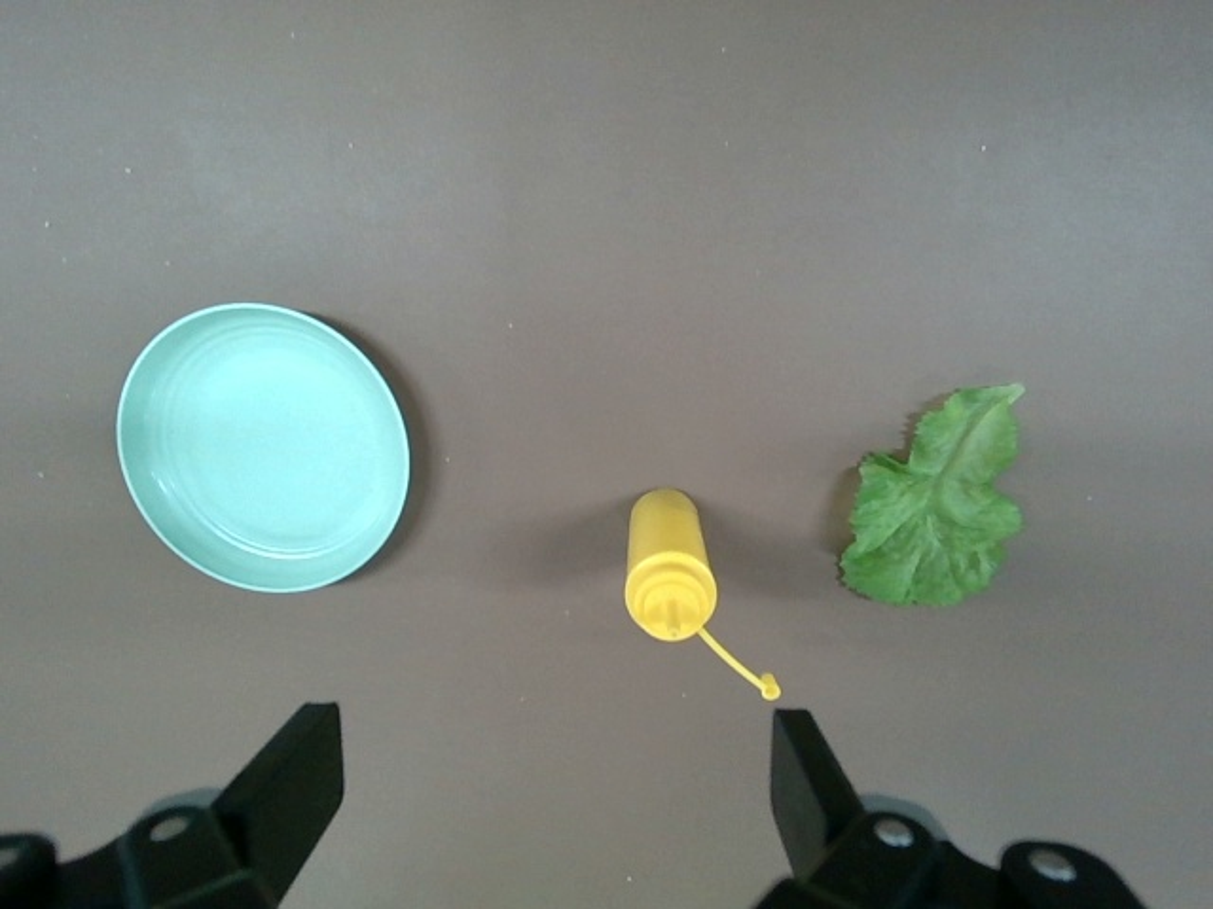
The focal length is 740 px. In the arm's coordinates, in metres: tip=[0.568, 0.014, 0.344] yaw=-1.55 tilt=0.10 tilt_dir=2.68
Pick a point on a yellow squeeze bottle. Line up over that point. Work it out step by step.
Yellow squeeze bottle: at (671, 586)
Spot straight below the gripper: (612, 444)
Error right in the image ≈ 0.033 m
Error up in the image ≈ -0.045 m
Image right, in the arm's axes = (cos(yaw), sin(yaw)) = (cos(-1.55), sin(-1.55)) = (0.021, -1.000)
Image up, in the arm's axes = (-sin(yaw), cos(yaw)) = (1.000, 0.021)
Move = error right × image right + error up × image up = 0.033 × (0.021, -1.000) + (-0.045) × (1.000, 0.021) = (-0.044, -0.034) m
Goal = tip + move = (0.568, 0.014) + (-0.044, -0.034) = (0.524, -0.020) m
Length of the move = √((-0.044)² + (-0.034)²) = 0.056 m
Lined up before moving (within 0.02 m)? 0.056 ≥ 0.02, so no
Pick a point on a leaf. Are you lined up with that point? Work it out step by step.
Leaf: at (933, 521)
Spot straight below the gripper: (612, 444)
Error right in the image ≈ 0.218 m
Error up in the image ≈ -0.055 m
Image right, in the arm's axes = (cos(yaw), sin(yaw)) = (cos(-1.55), sin(-1.55)) = (0.021, -1.000)
Image up, in the arm's axes = (-sin(yaw), cos(yaw)) = (1.000, 0.021)
Move = error right × image right + error up × image up = 0.218 × (0.021, -1.000) + (-0.055) × (1.000, 0.021) = (-0.050, -0.219) m
Goal = tip + move = (0.568, 0.014) + (-0.050, -0.219) = (0.518, -0.205) m
Length of the move = √((-0.050)² + (-0.219)²) = 0.225 m
Lined up (within 0.02 m)? 0.225 ≥ 0.02, so no
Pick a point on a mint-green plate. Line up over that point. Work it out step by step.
Mint-green plate: at (262, 444)
Spot straight below the gripper: (612, 444)
Error right in the image ≈ -0.243 m
Error up in the image ≈ 0.003 m
Image right, in the arm's axes = (cos(yaw), sin(yaw)) = (cos(-1.55), sin(-1.55)) = (0.021, -1.000)
Image up, in the arm's axes = (-sin(yaw), cos(yaw)) = (1.000, 0.021)
Move = error right × image right + error up × image up = -0.243 × (0.021, -1.000) + 0.003 × (1.000, 0.021) = (-0.002, 0.243) m
Goal = tip + move = (0.568, 0.014) + (-0.002, 0.243) = (0.566, 0.257) m
Length of the move = √((-0.002)² + 0.243²) = 0.243 m
Lined up before moving (within 0.02 m)? 0.243 ≥ 0.02, so no
